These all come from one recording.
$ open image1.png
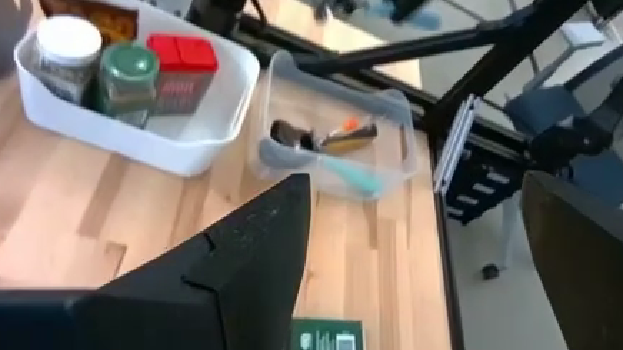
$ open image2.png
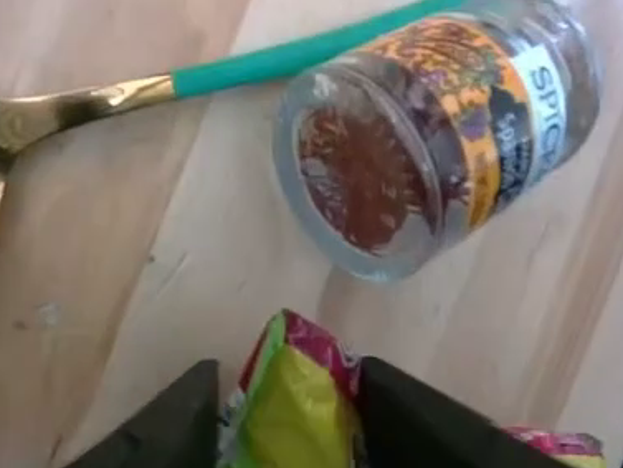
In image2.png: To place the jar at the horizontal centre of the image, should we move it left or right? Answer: left
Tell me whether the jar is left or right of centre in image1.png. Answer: left
